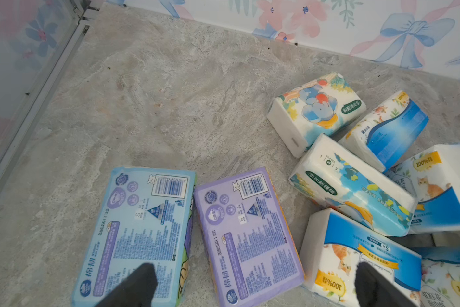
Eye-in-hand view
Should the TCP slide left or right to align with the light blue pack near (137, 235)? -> left
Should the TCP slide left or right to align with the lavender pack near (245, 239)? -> left
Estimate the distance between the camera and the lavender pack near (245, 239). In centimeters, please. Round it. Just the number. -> 25
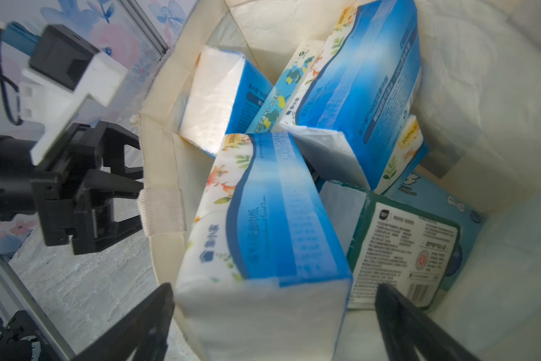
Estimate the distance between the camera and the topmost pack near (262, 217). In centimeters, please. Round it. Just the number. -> 10
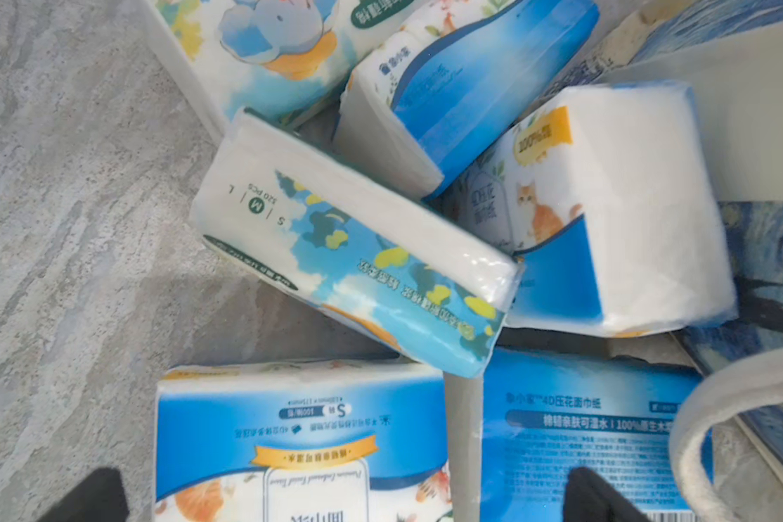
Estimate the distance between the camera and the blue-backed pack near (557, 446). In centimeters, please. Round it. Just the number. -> 22
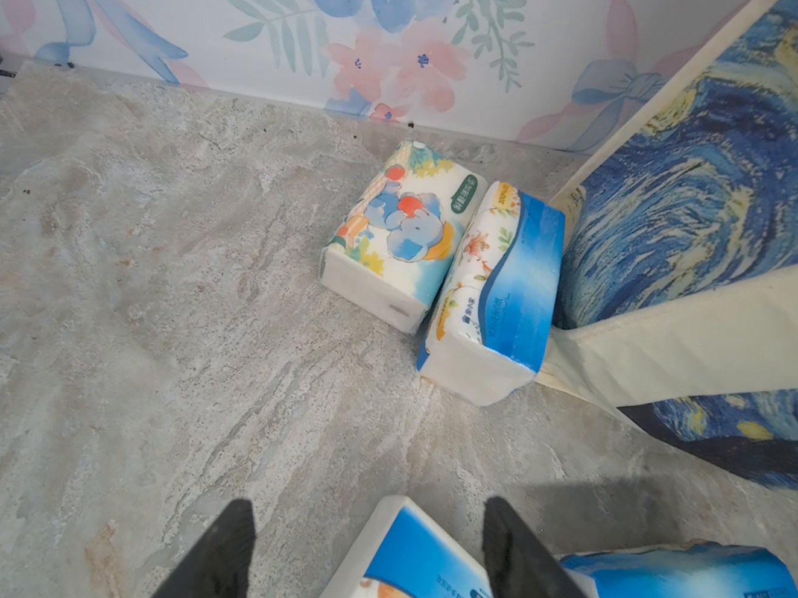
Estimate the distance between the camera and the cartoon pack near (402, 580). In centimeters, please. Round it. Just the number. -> 21
